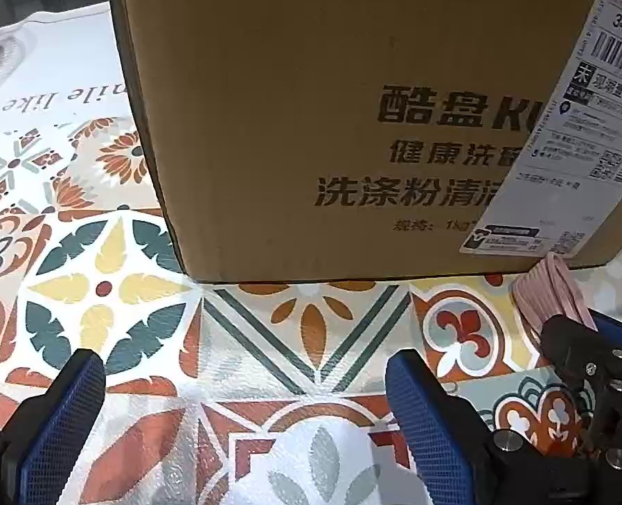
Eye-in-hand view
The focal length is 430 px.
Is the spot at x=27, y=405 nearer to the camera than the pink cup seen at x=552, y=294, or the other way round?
the spot at x=27, y=405

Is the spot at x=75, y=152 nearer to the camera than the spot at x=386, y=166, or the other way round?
the spot at x=386, y=166

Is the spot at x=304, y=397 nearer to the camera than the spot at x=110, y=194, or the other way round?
the spot at x=304, y=397

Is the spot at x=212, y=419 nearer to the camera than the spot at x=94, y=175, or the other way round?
the spot at x=212, y=419

